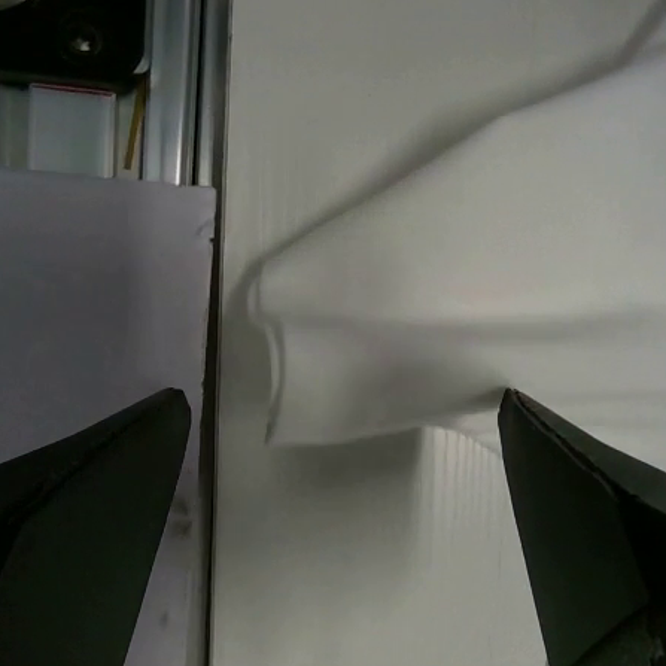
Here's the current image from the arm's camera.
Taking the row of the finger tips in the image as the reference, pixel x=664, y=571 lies below it.
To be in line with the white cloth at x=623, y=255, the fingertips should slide 87 mm to the right.
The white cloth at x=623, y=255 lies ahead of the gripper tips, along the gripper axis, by 56 mm.
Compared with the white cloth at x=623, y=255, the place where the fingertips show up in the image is lower.
